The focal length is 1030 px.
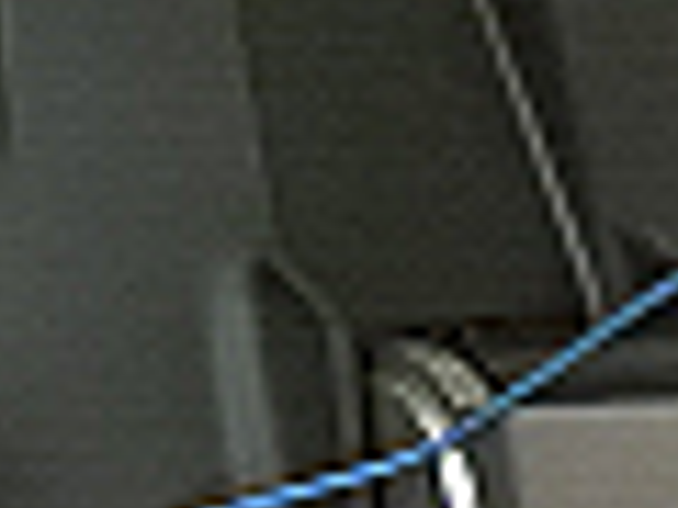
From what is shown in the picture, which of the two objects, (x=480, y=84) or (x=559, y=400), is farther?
(x=480, y=84)

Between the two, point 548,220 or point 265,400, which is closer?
point 265,400

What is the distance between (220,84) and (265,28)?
84 mm

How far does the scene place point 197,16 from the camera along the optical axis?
1.533ft

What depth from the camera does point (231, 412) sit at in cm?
41.6

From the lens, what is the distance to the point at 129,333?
0.411 meters

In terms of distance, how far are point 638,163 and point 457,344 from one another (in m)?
0.197

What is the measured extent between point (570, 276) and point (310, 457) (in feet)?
0.687

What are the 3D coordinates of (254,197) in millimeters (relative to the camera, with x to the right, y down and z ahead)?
(-37, -25, 451)

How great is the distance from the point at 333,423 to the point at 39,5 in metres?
0.220

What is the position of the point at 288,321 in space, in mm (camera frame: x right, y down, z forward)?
(-21, 28, 425)

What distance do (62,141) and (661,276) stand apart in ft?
1.004

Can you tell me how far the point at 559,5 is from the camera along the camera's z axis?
22.87 inches

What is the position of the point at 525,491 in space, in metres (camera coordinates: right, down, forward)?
(0.059, 0.078, 0.365)

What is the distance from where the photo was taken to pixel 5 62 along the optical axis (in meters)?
0.426

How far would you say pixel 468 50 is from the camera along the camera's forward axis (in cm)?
59.3

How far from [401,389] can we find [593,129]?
229mm

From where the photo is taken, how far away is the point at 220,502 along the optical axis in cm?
40.4

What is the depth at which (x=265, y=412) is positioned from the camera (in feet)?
1.360

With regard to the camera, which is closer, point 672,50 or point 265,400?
point 265,400

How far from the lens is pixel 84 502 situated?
38.2cm
